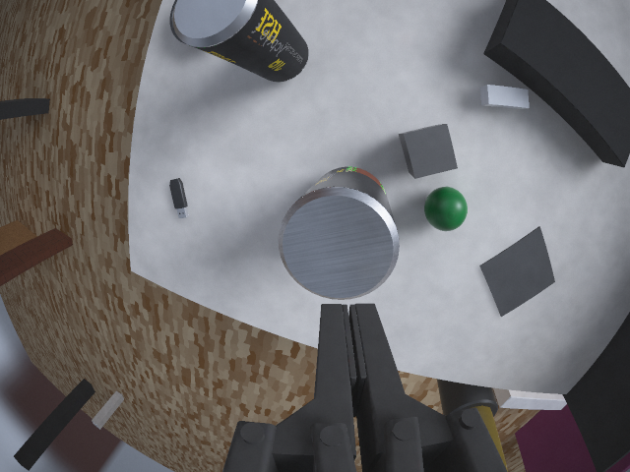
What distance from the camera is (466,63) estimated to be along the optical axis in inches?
7.69

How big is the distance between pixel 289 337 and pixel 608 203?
0.44 metres

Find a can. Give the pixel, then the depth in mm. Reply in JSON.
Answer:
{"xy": [341, 236], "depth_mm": 160}

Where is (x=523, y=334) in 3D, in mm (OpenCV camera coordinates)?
(272, 129, 278)

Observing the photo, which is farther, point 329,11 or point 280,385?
point 280,385

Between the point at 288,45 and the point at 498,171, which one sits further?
the point at 498,171

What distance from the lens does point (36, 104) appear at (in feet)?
2.87

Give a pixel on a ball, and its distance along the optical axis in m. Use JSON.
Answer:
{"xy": [446, 208], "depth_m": 0.211}

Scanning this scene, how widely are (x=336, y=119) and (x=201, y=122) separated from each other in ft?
0.46

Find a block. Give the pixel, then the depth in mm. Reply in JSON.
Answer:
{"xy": [428, 150], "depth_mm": 199}

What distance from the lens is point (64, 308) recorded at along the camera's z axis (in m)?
1.58

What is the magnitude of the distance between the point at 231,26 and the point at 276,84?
135 millimetres

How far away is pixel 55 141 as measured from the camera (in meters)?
1.04

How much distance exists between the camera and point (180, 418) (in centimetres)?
171.9

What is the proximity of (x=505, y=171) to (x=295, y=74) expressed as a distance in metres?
0.22

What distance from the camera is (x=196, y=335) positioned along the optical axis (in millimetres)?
1265

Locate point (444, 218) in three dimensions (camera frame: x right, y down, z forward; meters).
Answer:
(0.107, -0.014, 0.214)

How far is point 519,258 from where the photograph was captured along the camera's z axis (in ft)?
0.81

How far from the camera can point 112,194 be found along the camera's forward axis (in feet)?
3.50

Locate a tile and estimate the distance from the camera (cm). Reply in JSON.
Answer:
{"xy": [519, 271], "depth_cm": 25.1}

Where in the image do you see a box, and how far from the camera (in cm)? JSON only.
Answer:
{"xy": [565, 75], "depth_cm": 14.4}

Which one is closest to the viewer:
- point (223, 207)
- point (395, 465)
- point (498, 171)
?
point (395, 465)

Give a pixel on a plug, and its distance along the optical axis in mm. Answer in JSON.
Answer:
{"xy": [178, 197], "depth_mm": 287}
